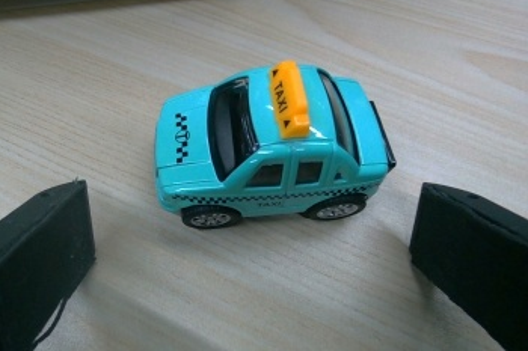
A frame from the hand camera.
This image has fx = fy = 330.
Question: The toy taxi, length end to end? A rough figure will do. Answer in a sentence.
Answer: It's about 61 mm long.

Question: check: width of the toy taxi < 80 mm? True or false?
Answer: True

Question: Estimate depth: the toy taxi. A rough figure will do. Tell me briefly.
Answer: About 77 mm from the camera.

